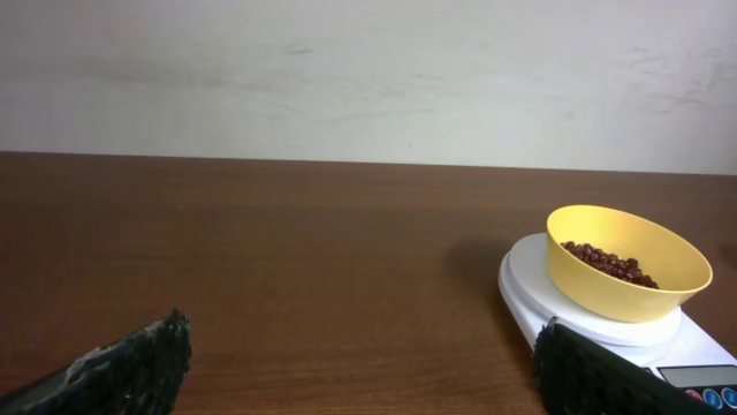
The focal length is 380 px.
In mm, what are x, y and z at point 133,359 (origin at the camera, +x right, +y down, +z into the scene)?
(-46, 30, 73)

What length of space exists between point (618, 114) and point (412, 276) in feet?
1.65

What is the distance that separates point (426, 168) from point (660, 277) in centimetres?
36.5

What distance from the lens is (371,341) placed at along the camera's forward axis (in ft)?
1.01

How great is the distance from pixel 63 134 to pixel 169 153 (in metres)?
0.15

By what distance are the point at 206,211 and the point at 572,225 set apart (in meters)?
0.41

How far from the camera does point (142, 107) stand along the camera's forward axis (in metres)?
0.55

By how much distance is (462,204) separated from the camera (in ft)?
1.72

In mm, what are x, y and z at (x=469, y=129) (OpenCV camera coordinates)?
(165, -130, 617)

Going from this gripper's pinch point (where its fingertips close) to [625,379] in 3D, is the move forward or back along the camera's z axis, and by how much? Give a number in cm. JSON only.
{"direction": "back", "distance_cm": 2.8}

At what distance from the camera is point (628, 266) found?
0.33 meters

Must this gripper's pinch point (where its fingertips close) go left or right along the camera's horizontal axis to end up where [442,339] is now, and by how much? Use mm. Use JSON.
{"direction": "right", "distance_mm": 63}

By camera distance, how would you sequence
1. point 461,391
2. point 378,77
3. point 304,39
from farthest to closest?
1. point 378,77
2. point 304,39
3. point 461,391

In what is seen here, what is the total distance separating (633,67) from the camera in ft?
1.93

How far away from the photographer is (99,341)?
287 millimetres

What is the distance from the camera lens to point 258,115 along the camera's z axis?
0.57 m

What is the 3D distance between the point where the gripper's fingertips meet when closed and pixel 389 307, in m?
0.26

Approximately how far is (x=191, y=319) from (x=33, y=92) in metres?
0.47

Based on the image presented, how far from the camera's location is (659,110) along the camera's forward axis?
62.8 centimetres

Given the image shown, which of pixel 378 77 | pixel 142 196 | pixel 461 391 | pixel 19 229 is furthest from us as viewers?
pixel 378 77

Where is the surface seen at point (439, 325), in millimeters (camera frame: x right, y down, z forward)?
(62, 103, 328)

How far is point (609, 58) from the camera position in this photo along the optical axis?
1.893ft

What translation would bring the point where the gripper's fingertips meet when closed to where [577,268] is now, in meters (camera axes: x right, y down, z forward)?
(0.161, 0.012, 0.189)

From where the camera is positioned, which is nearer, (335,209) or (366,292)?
(366,292)

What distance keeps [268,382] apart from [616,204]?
550 mm

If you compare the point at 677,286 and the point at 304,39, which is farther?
the point at 304,39

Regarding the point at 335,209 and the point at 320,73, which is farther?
the point at 320,73
